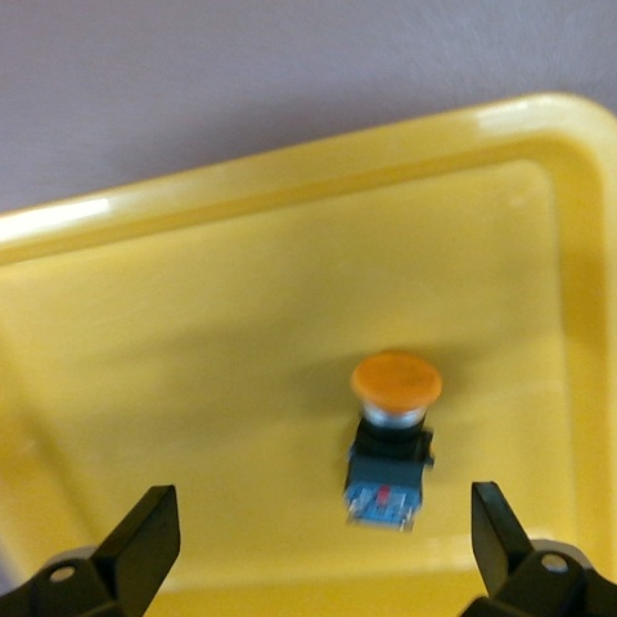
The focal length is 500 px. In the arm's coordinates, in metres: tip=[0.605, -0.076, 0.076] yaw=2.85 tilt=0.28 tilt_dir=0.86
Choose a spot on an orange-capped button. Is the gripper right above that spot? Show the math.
Orange-capped button: pixel (392, 444)
Where the gripper would land: (353, 373)
Offset right in the picture ≈ 0.020 m
Offset up in the picture ≈ -0.020 m
Picture right, in the arm's axes = (cos(yaw), sin(yaw)) = (cos(2.85), sin(2.85)) = (-0.958, 0.287)
Picture up, in the arm's axes = (-sin(yaw), cos(yaw)) = (-0.287, -0.958)
Move = offset right × picture right + offset up × picture up = 0.020 × (-0.958, 0.287) + (-0.020) × (-0.287, -0.958) = (-0.013, 0.025) m
Target = tip + move = (0.605, -0.076) + (-0.013, 0.025) = (0.592, -0.051) m
Length of the move = √((-0.013)² + 0.025²) = 0.028 m
Lined up (within 0.02 m)? 0.028 ≥ 0.02, so no
